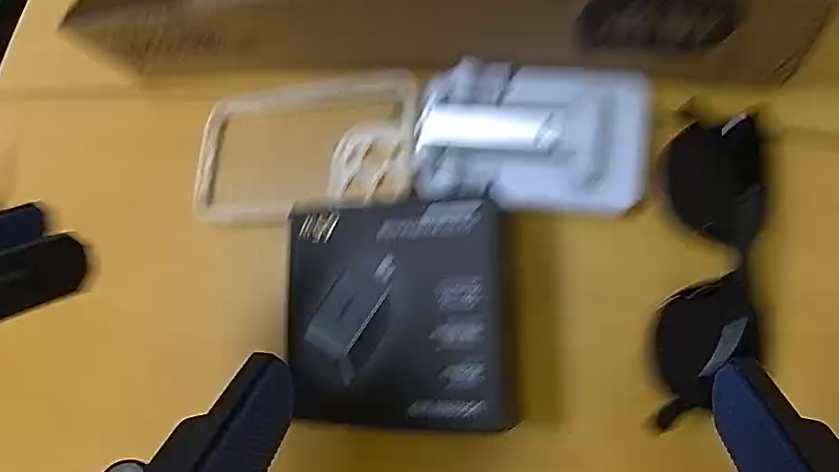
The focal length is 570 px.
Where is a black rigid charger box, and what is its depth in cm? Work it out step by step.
Location: (409, 312)
Opposite edges: (402, 198), (402, 430)
Size in pixels = 430 - 198 = 232 px
Real size ≈ 10.3 cm
Depth = focal length · real size / size in pixels = 570 · 10.3 / 232 = 25.3 cm
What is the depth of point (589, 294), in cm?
26.2
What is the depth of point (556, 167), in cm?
27.1
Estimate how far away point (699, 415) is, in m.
0.234
